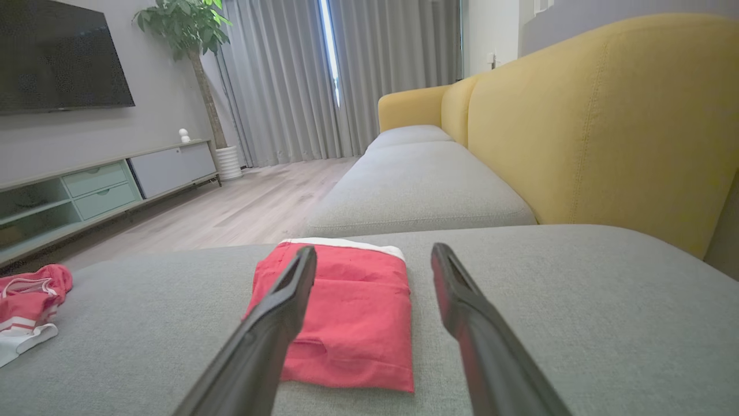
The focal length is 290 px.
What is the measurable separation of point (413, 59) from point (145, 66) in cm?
268.2

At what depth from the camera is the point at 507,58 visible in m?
1.689

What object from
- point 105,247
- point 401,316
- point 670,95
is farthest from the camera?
point 105,247

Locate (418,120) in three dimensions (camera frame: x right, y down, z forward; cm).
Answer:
(45.6, -103.3, 265.4)

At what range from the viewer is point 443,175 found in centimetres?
84.4

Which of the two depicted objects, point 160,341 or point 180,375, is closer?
point 180,375

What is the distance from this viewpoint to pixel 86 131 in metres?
2.028

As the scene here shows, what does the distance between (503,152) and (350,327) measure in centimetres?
86.6

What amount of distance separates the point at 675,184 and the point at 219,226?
2.035 meters

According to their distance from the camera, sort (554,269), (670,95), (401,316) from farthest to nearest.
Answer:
(670,95) → (554,269) → (401,316)

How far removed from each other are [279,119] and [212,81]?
0.874 m

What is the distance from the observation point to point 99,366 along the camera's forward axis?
0.274m

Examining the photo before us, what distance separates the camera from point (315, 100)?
352.4 centimetres

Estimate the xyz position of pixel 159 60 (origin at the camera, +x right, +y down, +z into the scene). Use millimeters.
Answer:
(-2037, -1644, 2664)

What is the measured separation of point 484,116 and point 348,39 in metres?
2.790

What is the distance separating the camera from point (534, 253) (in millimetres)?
372

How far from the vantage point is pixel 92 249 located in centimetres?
174.7

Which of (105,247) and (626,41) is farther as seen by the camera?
(105,247)

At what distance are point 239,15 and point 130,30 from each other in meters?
1.301

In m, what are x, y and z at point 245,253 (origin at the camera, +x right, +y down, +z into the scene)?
(-0.214, 0.038, 0.488)

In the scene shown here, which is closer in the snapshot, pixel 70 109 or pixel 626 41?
pixel 626 41

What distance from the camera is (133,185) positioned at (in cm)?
204.5

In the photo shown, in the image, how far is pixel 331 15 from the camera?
10.315 ft
